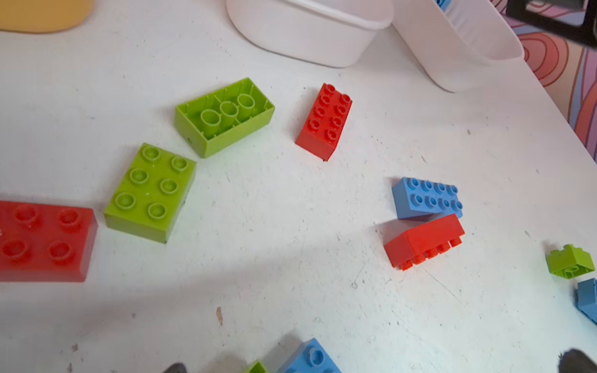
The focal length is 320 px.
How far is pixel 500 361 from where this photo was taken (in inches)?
9.65

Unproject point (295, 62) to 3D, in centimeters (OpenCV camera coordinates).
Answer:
(0.0, -11.5, 33.2)

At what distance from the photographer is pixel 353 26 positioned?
291mm

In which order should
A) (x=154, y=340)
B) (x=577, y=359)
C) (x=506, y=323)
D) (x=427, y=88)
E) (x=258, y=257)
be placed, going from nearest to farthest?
(x=577, y=359) < (x=154, y=340) < (x=258, y=257) < (x=506, y=323) < (x=427, y=88)

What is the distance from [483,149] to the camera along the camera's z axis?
386 millimetres

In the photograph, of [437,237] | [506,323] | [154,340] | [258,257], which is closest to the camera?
[154,340]

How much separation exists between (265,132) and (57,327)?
17.2cm

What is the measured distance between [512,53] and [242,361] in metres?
0.498

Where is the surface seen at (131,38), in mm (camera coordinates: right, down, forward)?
(-125, -106, 276)

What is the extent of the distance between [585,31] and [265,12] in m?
0.251

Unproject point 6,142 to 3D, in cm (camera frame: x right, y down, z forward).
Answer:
(-16.0, -2.2, 21.0)

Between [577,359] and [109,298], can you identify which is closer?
[577,359]

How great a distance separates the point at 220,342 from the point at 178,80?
0.610 ft

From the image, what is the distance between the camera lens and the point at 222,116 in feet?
0.804

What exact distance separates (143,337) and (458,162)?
33.3cm

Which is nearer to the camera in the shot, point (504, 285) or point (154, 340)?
point (154, 340)

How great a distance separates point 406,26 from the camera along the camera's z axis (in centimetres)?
41.7

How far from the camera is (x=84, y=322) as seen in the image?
178 mm

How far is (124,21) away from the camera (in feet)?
0.920

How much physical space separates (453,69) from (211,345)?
0.379m

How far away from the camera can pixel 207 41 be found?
0.302 metres

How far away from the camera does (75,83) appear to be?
24.1 cm

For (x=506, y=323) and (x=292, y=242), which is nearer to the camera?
(x=292, y=242)
